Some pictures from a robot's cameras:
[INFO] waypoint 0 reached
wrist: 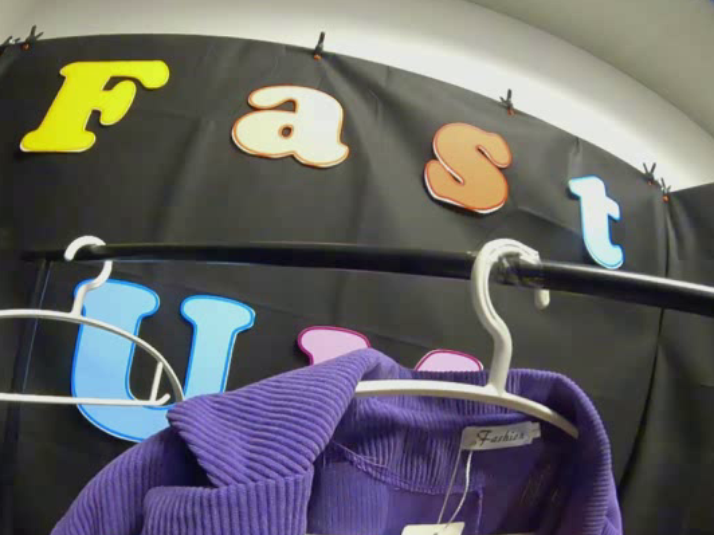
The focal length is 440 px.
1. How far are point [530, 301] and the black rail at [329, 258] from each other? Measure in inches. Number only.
28.1
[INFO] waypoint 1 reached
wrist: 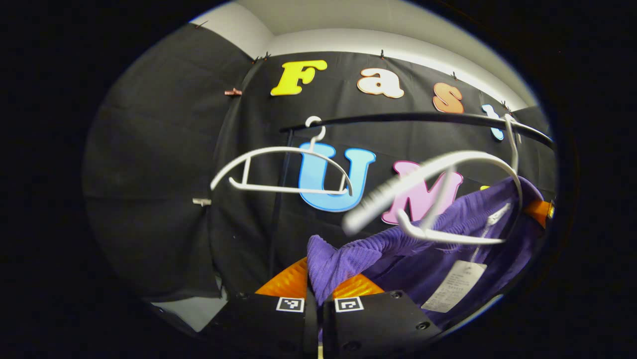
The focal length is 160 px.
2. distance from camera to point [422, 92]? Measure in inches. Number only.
22.3
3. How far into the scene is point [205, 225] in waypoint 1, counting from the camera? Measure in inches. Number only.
29.2
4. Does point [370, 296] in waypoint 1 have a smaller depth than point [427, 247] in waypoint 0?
Yes
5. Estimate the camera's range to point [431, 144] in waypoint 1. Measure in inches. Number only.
22.8
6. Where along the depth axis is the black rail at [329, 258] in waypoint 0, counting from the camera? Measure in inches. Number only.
10.8
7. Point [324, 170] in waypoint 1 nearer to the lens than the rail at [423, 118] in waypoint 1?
No
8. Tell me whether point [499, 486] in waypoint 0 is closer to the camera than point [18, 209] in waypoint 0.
Yes
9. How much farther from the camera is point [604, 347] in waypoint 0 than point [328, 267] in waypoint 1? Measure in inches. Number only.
30.1
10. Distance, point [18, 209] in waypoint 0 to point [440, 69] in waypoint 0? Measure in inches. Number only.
45.4
